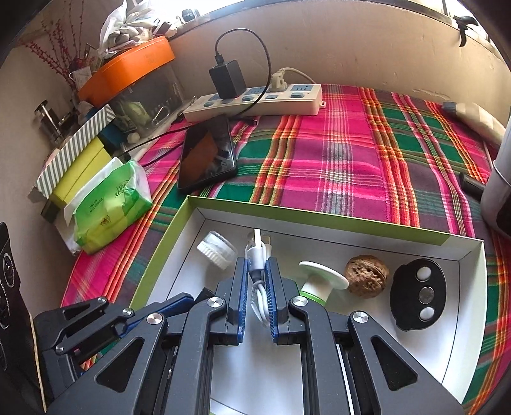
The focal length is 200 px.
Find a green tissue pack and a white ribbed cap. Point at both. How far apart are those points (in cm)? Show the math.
Green tissue pack: at (112, 204), depth ≈ 19.0 cm
White ribbed cap: at (217, 247), depth ≈ 13.2 cm
Gap across the image ≈ 14.9 cm
Depth gap = 19.0 − 13.2 = 5.8 cm
Total distance = √(gap across the image² + depth gap²) = √(14.9² + 5.8²) = 16.0 cm
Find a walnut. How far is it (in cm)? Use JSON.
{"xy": [367, 276], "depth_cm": 9.5}
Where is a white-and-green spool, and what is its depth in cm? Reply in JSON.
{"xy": [321, 279], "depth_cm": 10.3}
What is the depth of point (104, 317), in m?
0.085
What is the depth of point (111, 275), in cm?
18.0
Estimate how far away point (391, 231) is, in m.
0.102
